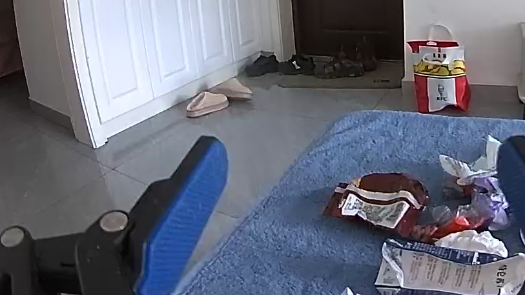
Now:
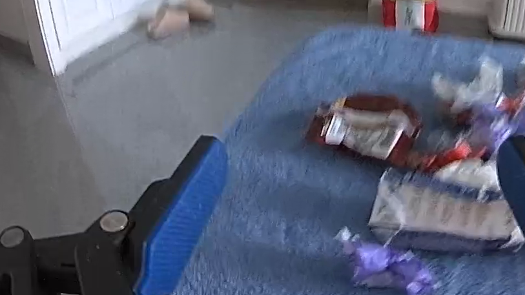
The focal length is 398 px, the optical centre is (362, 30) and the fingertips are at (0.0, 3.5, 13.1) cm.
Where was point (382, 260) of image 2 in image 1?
out of view
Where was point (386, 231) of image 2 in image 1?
[389, 290]
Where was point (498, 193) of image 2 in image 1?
[491, 253]
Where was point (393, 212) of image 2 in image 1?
[395, 274]
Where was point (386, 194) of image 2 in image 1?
[389, 259]
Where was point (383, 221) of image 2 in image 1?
[387, 282]
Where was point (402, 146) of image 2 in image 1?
[409, 218]
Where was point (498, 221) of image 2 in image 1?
[490, 281]
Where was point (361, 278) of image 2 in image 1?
out of view
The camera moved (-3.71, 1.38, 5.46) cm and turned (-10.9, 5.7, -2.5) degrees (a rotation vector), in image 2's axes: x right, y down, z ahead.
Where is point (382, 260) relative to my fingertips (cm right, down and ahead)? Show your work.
In image 1: out of view, so can't triangulate
Depth by eye ≈ 24.4 cm
Right of the camera ≈ 1.4 cm
Down from the camera ≈ 16.1 cm
Offset = (right, down, depth) - fingertips = (1.4, 16.1, 24.4) - (0.0, 3.5, 13.1) = (1.4, 12.6, 11.3) cm
If I closed now, would that point be between the fingertips? no
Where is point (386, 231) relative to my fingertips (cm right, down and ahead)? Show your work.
In image 1: (389, 290)
Lens distortion: noticeable, but triangulation still works here
Without the rotation = (389, 290) rotated by (10.9, -5.7, 2.5) degrees = (340, 193)
Disparity in x = 340 - 386 = -46 px
Pixels from centre = 340 - 362 = -22 px
Depth = (focal length * move right - pixels from centre * move ahead) / disparity = (398 * (-3.71) - (-22) * 5.46) / (-46) = (-1476.58 - (-120.12)) / (-46) = -1356.46 / (-46) = 29.5 cm
Right of the camera ≈ 2.0 cm
Down from the camera ≈ 16.4 cm
Offset = (right, down, depth) - fingertips = (2.0, 16.4, 29.5) - (0.0, 3.5, 13.1) = (2.0, 12.9, 16.4) cm
If I closed now, would that point be between the fingertips? no
